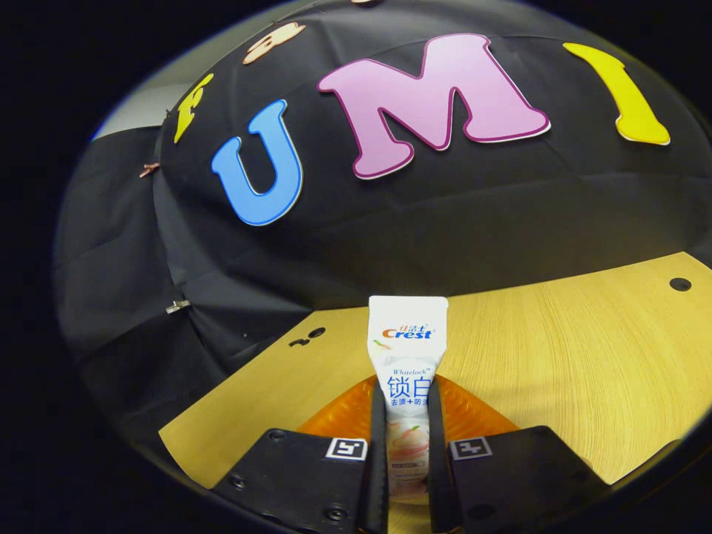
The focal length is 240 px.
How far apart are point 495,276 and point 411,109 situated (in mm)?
395

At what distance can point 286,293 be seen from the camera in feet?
2.32

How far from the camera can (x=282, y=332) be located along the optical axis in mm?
750

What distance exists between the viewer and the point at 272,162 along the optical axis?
478 millimetres

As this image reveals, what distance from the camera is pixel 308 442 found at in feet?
0.21

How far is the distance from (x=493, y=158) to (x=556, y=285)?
28.3 centimetres

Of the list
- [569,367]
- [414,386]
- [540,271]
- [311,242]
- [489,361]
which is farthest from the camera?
[311,242]

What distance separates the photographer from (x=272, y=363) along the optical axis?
21.17 inches

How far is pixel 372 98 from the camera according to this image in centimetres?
32.8

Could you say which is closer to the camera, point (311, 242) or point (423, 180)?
point (423, 180)

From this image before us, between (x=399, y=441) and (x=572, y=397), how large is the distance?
19.6cm

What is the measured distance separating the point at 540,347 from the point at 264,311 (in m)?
0.75

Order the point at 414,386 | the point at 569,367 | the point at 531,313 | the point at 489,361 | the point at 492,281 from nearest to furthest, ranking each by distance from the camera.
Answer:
1. the point at 414,386
2. the point at 569,367
3. the point at 489,361
4. the point at 531,313
5. the point at 492,281

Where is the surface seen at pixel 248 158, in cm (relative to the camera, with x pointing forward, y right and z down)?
(49.5, -28.3, -30.2)

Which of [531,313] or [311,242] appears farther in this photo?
[311,242]

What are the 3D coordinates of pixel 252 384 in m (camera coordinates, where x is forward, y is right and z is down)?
(0.478, -0.270, 0.315)

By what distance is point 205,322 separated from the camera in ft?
2.46

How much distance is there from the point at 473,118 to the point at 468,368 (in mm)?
433

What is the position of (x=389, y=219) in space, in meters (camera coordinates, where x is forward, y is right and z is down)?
(0.452, 0.064, -0.106)

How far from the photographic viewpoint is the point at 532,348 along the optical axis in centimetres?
22.4

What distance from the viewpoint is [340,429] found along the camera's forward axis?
7.9 centimetres

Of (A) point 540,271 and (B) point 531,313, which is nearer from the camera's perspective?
(B) point 531,313

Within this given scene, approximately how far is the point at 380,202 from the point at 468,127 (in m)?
0.23
